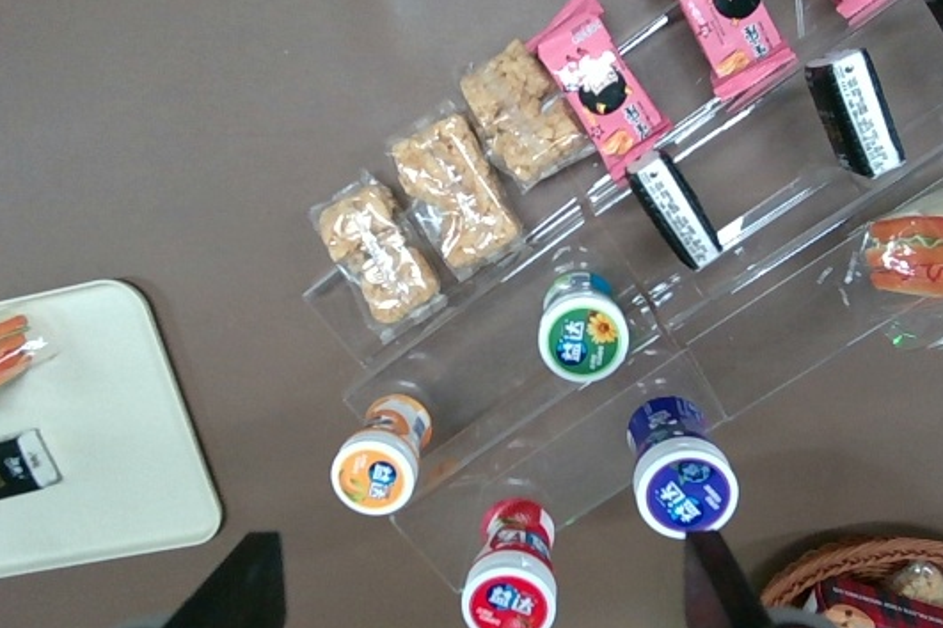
[request] Name the horizontal side of the gripper, as seen in the picture, where the blue-lidded bottle at (681, 478) is.
[reply] right
[request] Which way must the orange-lidded bottle at (377, 467) move, left or right in the image, to line up with the gripper?
[reply] right
[request] The orange-lidded bottle at (377, 467) is the target. Which way does the green gum have to move in the image to reach it, right or left?
[reply] left
[request] Which direction, right or left, would a robot push the red-lidded bottle at (510, 591) to get it to the blue-lidded bottle at (681, 478)?
[reply] right
